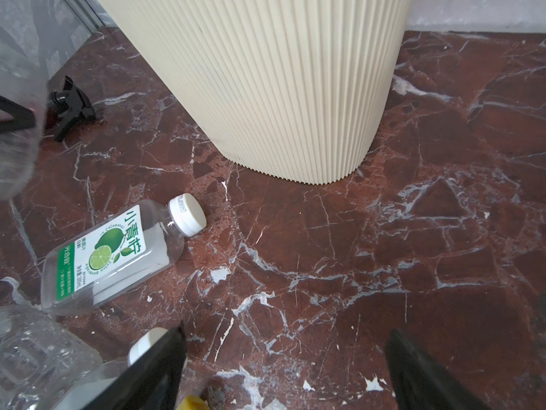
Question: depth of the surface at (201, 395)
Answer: 19.5cm.

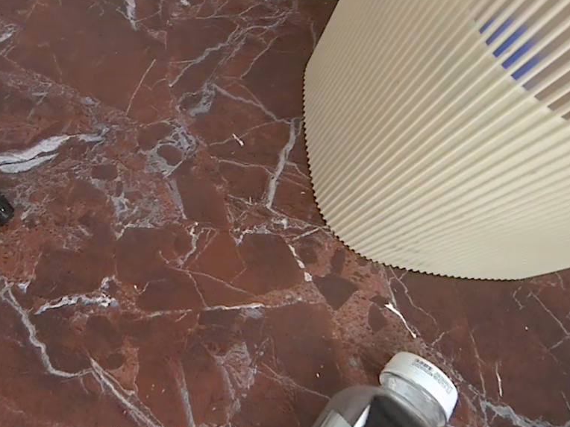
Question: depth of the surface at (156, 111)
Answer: 39.8cm.

